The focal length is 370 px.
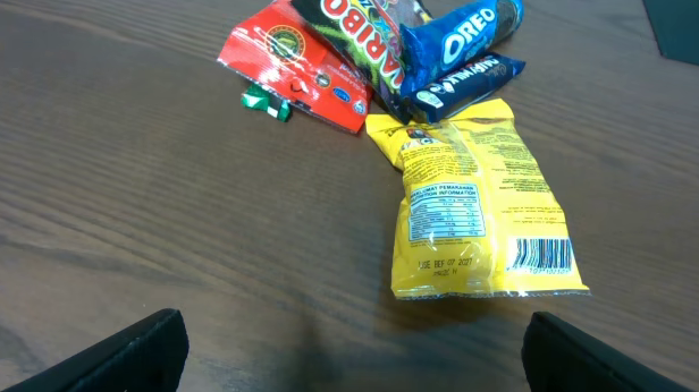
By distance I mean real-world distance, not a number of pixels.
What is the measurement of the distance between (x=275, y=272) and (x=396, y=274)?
70 millimetres

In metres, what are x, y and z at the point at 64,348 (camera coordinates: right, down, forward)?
(-0.141, 0.075, 0.180)

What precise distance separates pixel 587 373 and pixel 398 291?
128mm

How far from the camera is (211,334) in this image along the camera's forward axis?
0.190m

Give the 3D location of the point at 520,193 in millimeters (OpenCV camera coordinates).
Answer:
(97, -2, 209)

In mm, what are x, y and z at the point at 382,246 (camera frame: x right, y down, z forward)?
(21, 31, 228)

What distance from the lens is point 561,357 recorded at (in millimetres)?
78

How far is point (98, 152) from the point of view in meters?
0.252

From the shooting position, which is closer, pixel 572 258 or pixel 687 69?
pixel 572 258

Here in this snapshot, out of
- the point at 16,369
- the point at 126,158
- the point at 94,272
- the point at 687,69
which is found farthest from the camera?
the point at 687,69

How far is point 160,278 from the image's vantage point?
0.205 metres

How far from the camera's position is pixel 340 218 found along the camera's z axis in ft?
0.779

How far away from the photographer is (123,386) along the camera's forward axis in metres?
0.072

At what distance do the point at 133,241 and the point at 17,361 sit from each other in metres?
0.074

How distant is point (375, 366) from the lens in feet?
0.615

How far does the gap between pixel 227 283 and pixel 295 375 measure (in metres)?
0.063

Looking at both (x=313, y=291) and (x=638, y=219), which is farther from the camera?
(x=638, y=219)

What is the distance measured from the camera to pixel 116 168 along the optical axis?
0.806 feet

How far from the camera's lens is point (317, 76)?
271 mm

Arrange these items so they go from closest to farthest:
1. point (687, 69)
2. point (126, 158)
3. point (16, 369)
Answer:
point (16, 369)
point (126, 158)
point (687, 69)

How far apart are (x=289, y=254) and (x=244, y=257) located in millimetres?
26

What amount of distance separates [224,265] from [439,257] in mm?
121

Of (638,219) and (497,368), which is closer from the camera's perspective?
(497,368)
